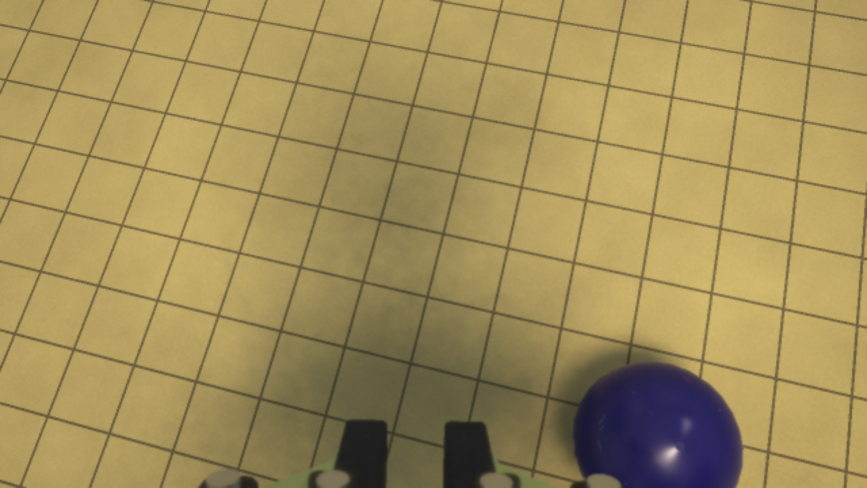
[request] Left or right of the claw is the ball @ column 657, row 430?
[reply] right
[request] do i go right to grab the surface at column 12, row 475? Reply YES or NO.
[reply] NO
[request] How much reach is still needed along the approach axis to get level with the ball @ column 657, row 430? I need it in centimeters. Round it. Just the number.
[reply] 4
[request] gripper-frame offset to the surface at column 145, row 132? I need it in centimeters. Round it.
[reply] 10 left, 5 up, 13 forward
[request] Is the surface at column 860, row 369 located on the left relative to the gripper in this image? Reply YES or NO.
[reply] NO
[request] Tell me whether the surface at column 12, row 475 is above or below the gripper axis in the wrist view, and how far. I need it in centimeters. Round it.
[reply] 5 down
